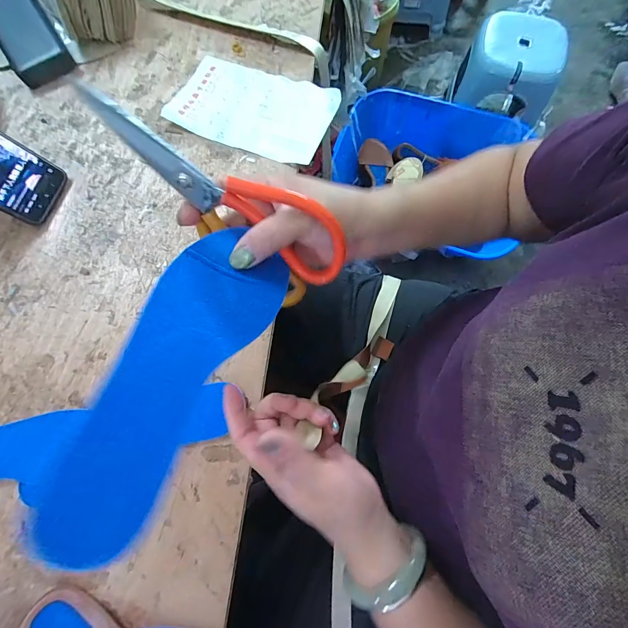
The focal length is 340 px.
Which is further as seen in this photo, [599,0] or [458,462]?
[599,0]

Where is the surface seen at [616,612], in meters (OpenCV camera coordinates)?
(0.122, 0.120, 0.138)

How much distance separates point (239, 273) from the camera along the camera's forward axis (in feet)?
0.782

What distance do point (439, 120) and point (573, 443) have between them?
1272 mm

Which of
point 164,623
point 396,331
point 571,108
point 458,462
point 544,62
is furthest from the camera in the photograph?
point 571,108

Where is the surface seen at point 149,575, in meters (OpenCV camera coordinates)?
(-0.146, 0.232, 0.302)

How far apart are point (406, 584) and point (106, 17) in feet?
2.393

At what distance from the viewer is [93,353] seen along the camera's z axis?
0.362 metres

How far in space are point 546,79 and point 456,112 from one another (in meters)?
0.249

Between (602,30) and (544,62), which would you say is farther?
(602,30)

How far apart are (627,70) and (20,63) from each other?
5.757ft

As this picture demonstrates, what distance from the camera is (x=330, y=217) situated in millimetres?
236

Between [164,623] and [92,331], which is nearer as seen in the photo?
[164,623]

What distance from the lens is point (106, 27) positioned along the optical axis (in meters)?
0.476

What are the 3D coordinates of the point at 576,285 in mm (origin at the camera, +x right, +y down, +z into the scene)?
(145, -16, 189)

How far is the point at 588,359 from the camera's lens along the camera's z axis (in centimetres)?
17.5

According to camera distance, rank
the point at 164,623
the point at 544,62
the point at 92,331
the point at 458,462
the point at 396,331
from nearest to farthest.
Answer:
the point at 458,462, the point at 164,623, the point at 92,331, the point at 396,331, the point at 544,62

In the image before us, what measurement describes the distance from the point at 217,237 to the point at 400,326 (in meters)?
0.318

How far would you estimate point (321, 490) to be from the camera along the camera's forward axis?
0.230 meters

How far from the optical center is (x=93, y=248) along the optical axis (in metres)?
0.399

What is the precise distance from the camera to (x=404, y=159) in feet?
3.505

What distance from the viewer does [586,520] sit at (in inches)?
5.86

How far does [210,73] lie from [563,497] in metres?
0.583
